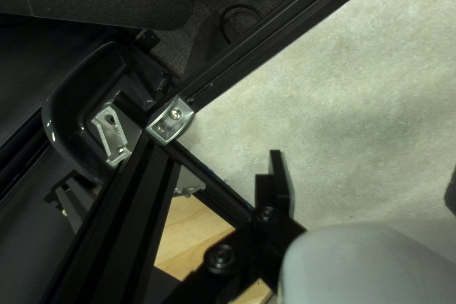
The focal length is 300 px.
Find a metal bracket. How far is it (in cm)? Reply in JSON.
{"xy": [170, 118], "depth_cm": 22.6}
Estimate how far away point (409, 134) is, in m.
0.246
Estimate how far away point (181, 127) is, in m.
0.230
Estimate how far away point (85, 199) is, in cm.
21.8
